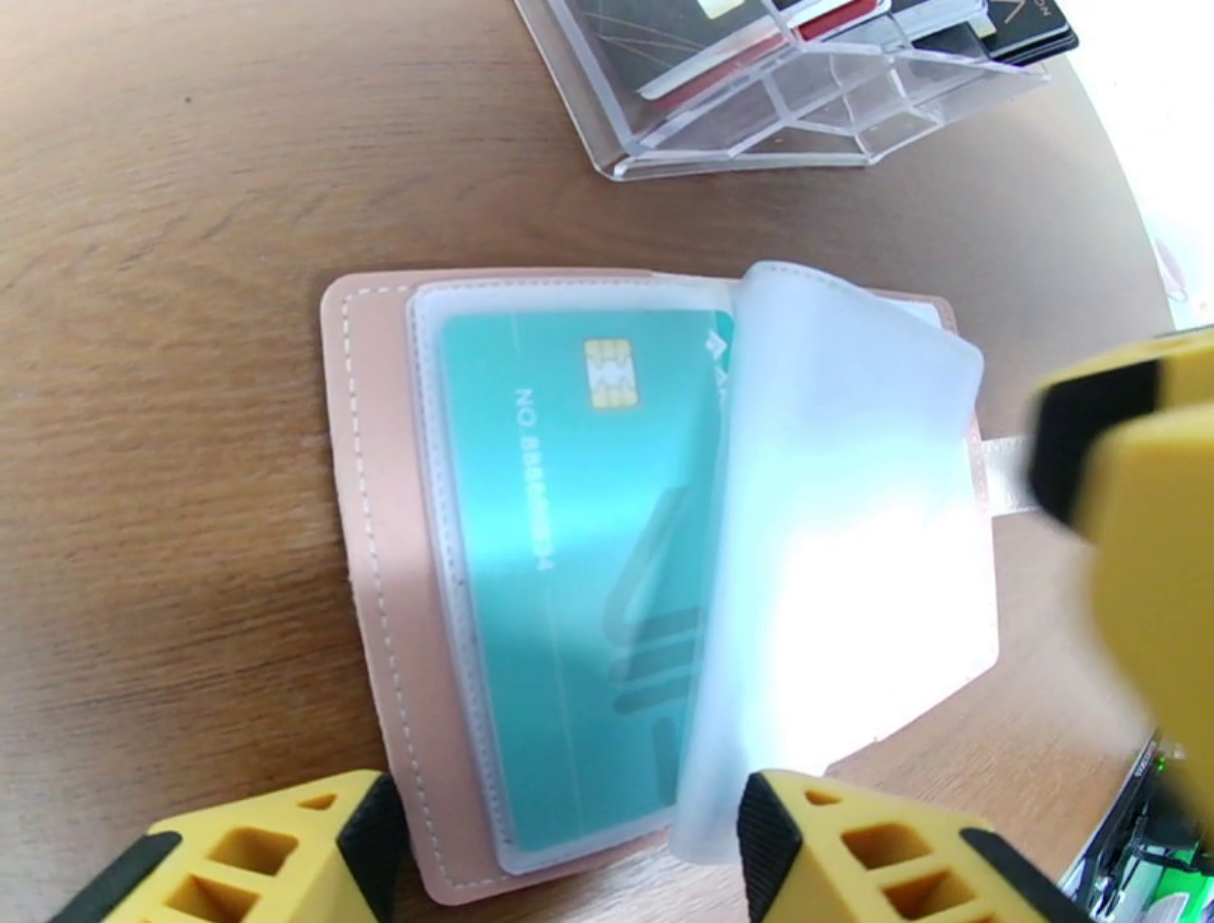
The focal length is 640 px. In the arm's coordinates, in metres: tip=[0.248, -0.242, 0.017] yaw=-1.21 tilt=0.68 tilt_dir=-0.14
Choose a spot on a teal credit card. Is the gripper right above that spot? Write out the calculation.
Teal credit card: at (583, 415)
Where the gripper would land: (574, 773)
Offset right in the picture: about 0.001 m
Offset up in the picture: about 0.059 m
Picture right, in the arm's axes = (cos(yaw), sin(yaw)) = (cos(-1.21), sin(-1.21)) = (0.353, -0.936)
Picture up, in the arm's axes = (-sin(yaw), cos(yaw)) = (0.936, 0.353)
Move = offset right * picture right + offset up * picture up = 0.001 * (0.353, -0.936) + 0.059 * (0.936, 0.353) = (0.056, 0.020) m
New position = tip + move = (0.248, -0.242) + (0.056, 0.020) = (0.304, -0.222) m
Distance to move = sqrt(0.056^2 + 0.020^2) = 0.059 m
Lined up (within 0.02 m)? 0.059 >= 0.02, so no
